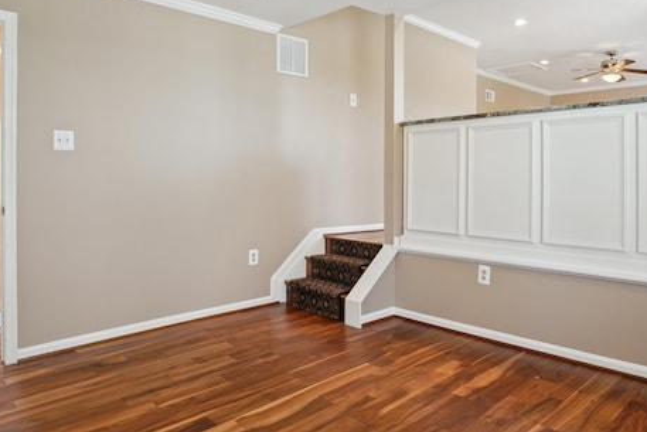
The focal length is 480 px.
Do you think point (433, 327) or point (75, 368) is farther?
point (433, 327)

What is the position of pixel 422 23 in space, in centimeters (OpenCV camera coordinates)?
(102, -198, 487)

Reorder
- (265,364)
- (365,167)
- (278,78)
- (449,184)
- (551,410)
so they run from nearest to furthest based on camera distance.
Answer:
(551,410), (265,364), (449,184), (278,78), (365,167)

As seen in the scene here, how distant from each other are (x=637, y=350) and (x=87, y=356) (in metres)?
3.27

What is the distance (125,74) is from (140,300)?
1.59 metres

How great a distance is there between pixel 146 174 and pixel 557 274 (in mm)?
2882

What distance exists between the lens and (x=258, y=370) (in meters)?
2.84

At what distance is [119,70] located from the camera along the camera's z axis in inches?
136

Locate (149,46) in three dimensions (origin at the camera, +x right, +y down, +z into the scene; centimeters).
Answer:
(-122, -121, 356)

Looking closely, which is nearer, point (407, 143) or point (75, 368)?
point (75, 368)

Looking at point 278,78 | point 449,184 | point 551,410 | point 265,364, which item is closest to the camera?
point 551,410

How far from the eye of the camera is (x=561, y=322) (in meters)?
2.87

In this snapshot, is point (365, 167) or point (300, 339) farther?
point (365, 167)

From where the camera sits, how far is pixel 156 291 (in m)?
3.68

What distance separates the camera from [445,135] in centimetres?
355

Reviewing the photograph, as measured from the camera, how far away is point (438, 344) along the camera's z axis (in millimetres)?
3205

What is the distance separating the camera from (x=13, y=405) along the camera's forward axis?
98.7 inches

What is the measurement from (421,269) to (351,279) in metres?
0.65

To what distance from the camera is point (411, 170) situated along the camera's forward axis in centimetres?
383

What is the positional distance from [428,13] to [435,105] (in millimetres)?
977

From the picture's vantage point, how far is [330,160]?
185 inches

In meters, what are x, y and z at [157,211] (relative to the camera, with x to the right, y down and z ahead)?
(-1.20, -0.03, 3.67)

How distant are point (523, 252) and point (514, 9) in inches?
101
